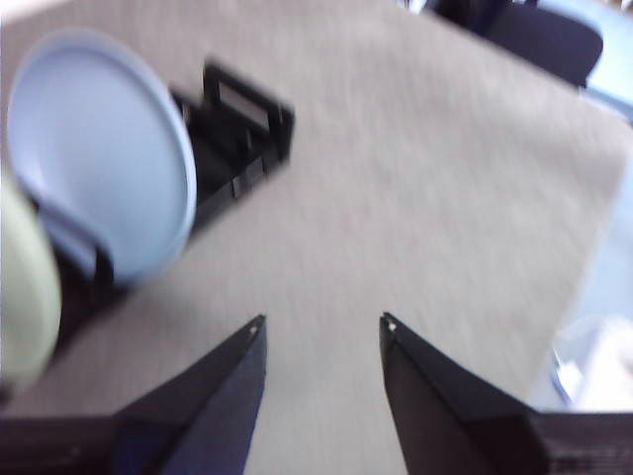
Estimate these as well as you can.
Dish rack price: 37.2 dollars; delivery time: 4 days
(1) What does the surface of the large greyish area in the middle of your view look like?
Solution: It looks mostly plain and greyish, with faint, soft mottling.
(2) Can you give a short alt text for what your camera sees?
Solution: A blurry view past two dark gripper fingers of a greyish surface, with pale plates held upright in a black rack on the left.
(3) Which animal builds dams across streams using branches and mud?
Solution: The beaver
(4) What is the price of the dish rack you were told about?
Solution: The dish rack costs 37.2 dollars.
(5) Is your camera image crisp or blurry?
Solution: The image is rather blurry, with soft edges on most things.
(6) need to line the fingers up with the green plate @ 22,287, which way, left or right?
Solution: left
